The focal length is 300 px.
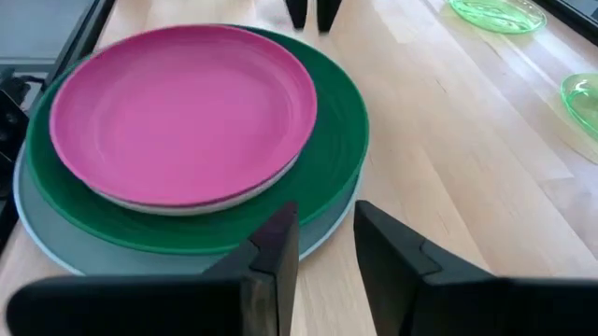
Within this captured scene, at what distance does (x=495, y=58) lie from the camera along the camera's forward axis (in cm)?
41.7

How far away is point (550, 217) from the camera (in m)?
0.258

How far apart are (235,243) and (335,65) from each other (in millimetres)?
195

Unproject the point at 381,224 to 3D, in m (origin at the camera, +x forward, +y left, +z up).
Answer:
(0.085, -0.023, -0.015)

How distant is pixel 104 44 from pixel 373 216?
40.3 cm

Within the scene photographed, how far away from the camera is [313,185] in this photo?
23.3 cm

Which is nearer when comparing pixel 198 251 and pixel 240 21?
pixel 198 251

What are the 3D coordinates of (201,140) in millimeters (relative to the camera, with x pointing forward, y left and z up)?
(245, 79, 23)

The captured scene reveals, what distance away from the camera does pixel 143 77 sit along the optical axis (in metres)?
0.265

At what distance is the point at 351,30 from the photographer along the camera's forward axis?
1.415 ft

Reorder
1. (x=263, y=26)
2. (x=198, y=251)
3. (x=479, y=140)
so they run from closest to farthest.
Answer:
(x=198, y=251) → (x=479, y=140) → (x=263, y=26)

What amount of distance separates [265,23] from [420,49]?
0.216m

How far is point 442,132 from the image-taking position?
1.030 feet

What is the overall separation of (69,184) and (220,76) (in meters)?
0.152

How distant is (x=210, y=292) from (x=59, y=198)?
0.203 metres

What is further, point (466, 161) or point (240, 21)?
point (240, 21)

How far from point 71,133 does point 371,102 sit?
0.897 ft

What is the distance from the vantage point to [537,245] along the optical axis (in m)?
0.240

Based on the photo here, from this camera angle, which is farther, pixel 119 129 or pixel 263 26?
pixel 263 26

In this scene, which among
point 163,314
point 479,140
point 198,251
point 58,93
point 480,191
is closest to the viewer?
point 163,314

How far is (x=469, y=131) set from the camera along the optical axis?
318mm

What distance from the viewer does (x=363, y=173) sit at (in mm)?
271

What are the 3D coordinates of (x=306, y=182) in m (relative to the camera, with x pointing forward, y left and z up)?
(0.236, -0.006, -0.010)
